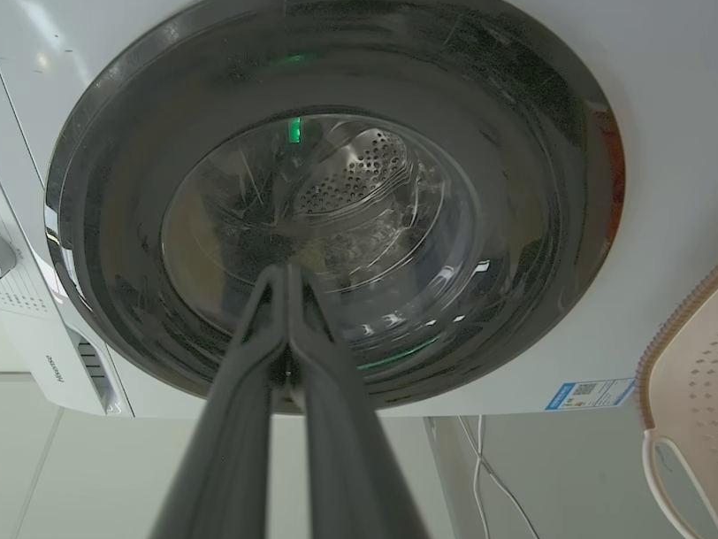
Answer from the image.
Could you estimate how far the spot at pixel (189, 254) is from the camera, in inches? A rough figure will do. 16 inches
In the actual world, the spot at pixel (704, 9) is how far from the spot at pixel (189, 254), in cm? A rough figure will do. 46 centimeters
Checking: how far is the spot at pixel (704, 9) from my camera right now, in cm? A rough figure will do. 35 centimeters
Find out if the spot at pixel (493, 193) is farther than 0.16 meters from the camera Yes
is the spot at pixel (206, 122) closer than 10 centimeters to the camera No
